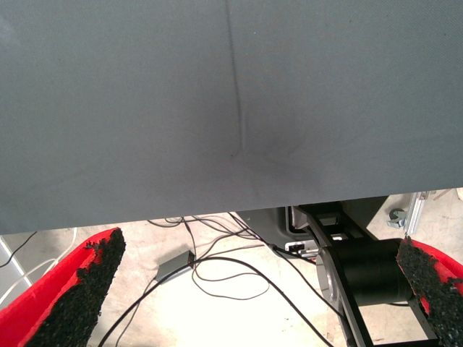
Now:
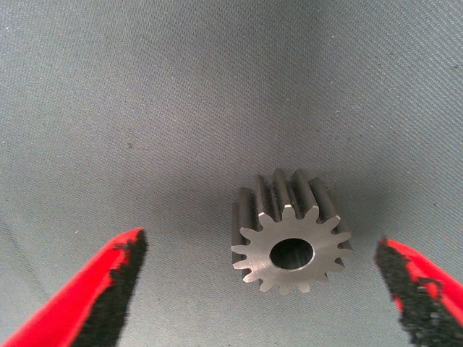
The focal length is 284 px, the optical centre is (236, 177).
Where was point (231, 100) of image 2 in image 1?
out of view
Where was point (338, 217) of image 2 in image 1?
out of view
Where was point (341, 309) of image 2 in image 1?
out of view
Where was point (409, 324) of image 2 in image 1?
on the gripper
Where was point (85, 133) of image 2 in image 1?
out of view
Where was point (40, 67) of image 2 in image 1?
out of view
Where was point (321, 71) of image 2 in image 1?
out of view
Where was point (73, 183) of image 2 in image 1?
out of view
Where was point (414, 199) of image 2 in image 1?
out of view
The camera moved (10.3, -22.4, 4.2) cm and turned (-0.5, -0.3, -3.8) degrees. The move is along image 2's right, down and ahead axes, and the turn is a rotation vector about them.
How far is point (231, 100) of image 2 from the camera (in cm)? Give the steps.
Same point in image 1: out of view, so can't triangulate
Depth ≈ 9.9 cm
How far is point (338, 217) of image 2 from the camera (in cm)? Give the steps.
Same point in image 1: out of view, so can't triangulate
Depth ≈ 9.2 cm
